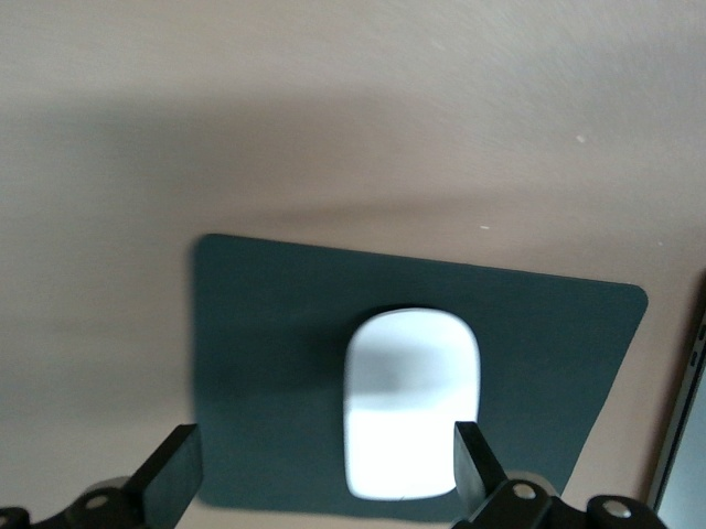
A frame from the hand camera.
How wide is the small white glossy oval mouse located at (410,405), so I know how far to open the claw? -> 6.3 centimetres
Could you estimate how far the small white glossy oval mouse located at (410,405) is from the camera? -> 19.3 centimetres
